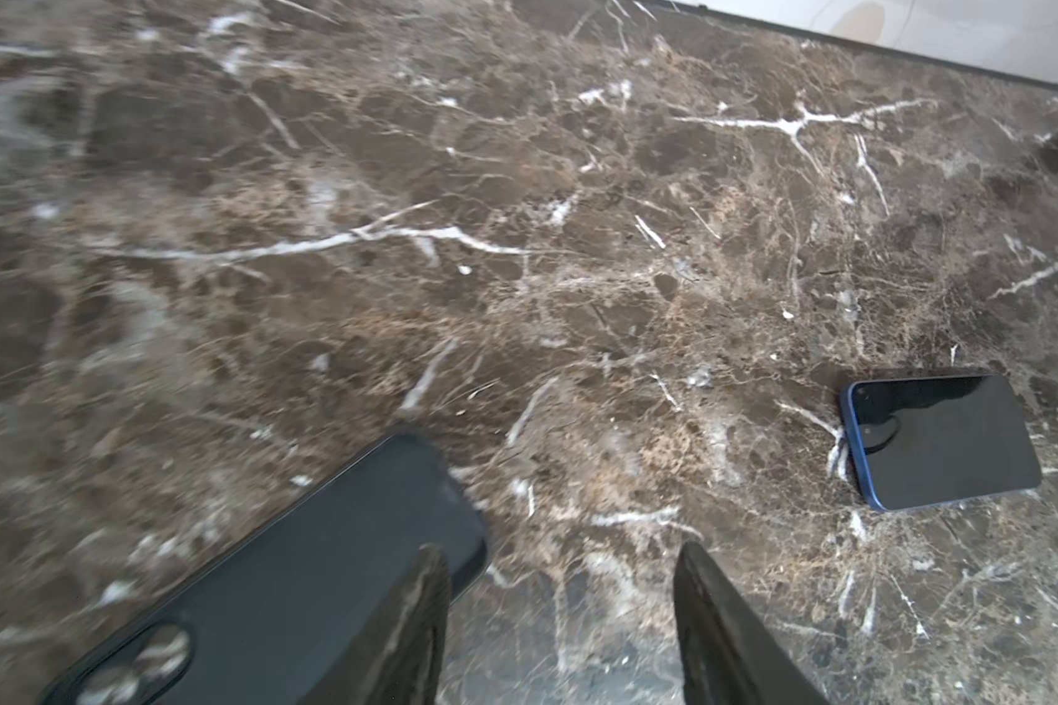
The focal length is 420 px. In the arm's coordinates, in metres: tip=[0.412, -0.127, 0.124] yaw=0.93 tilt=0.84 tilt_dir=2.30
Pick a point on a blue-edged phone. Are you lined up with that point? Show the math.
Blue-edged phone: at (935, 434)
Going straight down, the gripper lands at: (501, 533)
Error right in the picture ≈ 0.267 m
Error up in the picture ≈ 0.048 m
Picture right, in the arm's axes = (cos(yaw), sin(yaw)) = (cos(0.93), sin(0.93)) = (0.598, 0.802)
Picture up, in the arm's axes = (-sin(yaw), cos(yaw)) = (-0.802, 0.598)
Move = error right × picture right + error up × picture up = 0.267 × (0.598, 0.802) + 0.048 × (-0.802, 0.598) = (0.121, 0.243) m
New position = tip + move = (0.412, -0.127) + (0.121, 0.243) = (0.533, 0.116) m
Distance to move = √(0.121² + 0.243²) = 0.271 m
Lined up (within 0.02 m)? 0.271 ≥ 0.02, so no
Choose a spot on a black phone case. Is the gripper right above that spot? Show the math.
Black phone case: at (272, 610)
Going straight down, the gripper lands at: (501, 533)
Error right in the picture ≈ -0.091 m
Error up in the picture ≈ -0.025 m
Picture right, in the arm's axes = (cos(yaw), sin(yaw)) = (cos(0.93), sin(0.93)) = (0.598, 0.802)
Picture up, in the arm's axes = (-sin(yaw), cos(yaw)) = (-0.802, 0.598)
Move = error right × picture right + error up × picture up = -0.091 × (0.598, 0.802) + (-0.025) × (-0.802, 0.598) = (-0.034, -0.088) m
New position = tip + move = (0.412, -0.127) + (-0.034, -0.088) = (0.378, -0.215) m
Distance to move = √((-0.034)² + (-0.088)²) = 0.094 m
Lined up (within 0.02 m)? 0.094 ≥ 0.02, so no
